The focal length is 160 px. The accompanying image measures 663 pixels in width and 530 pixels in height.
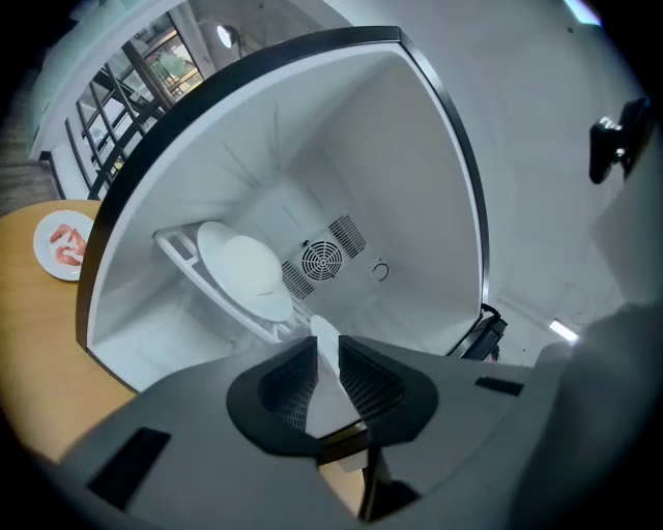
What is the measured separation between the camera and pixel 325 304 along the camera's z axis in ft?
1.143

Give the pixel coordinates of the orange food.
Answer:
(61, 249)

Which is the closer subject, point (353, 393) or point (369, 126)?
point (353, 393)

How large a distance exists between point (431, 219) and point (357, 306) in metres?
0.267

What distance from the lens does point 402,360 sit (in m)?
0.065

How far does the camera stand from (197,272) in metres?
0.108

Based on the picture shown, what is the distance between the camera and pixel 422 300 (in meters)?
0.291

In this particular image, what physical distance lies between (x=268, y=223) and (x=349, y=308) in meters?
0.264

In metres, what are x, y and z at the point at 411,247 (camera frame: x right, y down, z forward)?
(0.142, -0.024, 0.249)

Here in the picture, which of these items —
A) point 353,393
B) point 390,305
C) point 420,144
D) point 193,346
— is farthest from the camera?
point 390,305

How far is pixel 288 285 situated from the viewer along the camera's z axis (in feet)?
1.012

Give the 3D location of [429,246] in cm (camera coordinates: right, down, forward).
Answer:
(14.8, -2.3, 20.7)

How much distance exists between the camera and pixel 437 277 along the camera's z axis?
0.772ft

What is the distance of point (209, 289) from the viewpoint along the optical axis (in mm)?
110

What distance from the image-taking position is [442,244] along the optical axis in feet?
0.590

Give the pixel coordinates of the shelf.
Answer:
[176, 246]

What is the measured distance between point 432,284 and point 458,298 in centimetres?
5.6

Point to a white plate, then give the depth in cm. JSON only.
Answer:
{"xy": [247, 271], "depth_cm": 14.8}

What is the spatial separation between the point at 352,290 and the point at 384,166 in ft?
0.859
